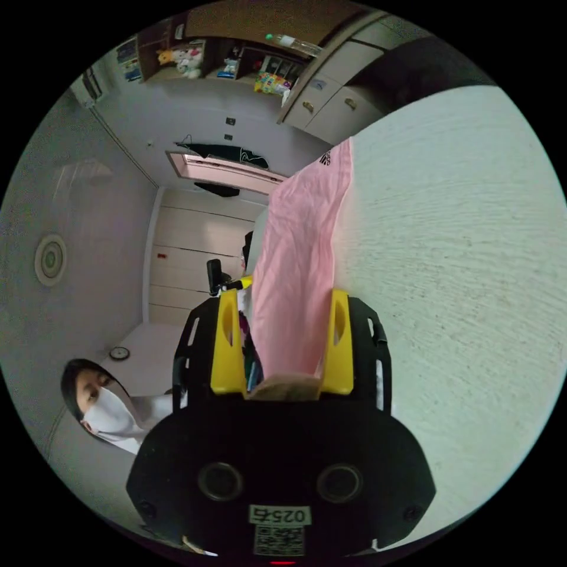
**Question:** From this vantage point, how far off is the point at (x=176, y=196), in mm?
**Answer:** It's 2332 mm away.

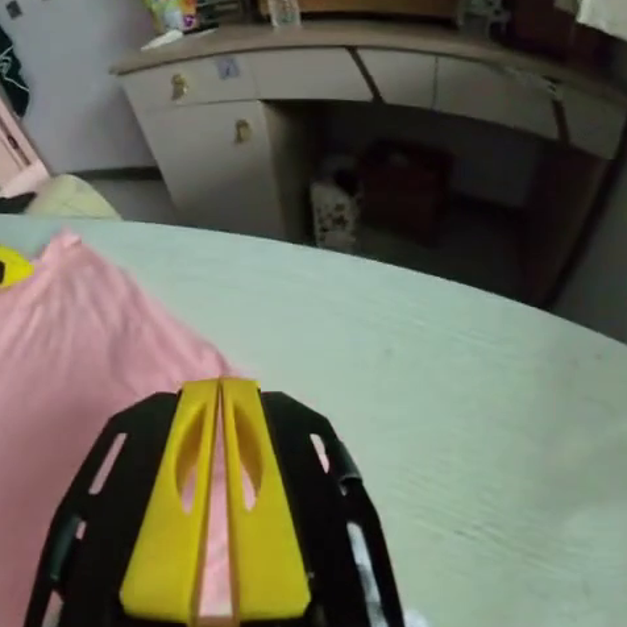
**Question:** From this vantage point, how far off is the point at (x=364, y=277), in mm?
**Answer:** It's 258 mm away.

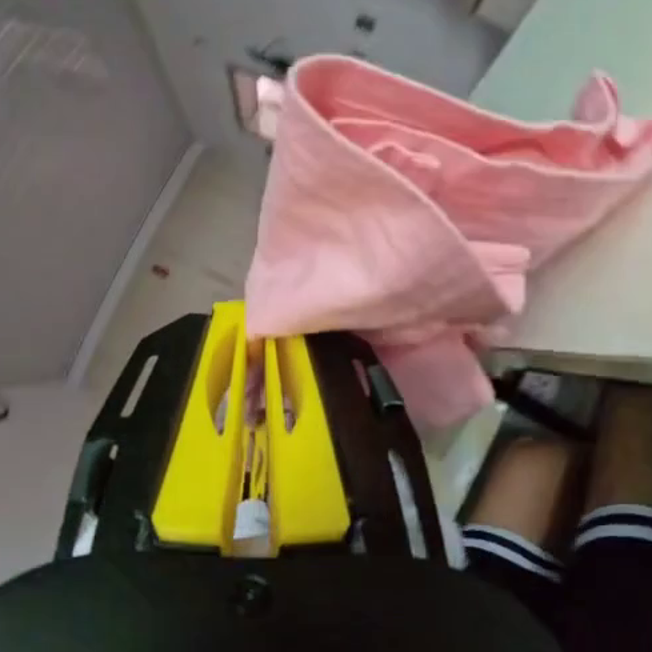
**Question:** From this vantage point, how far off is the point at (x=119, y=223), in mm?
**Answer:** It's 2643 mm away.

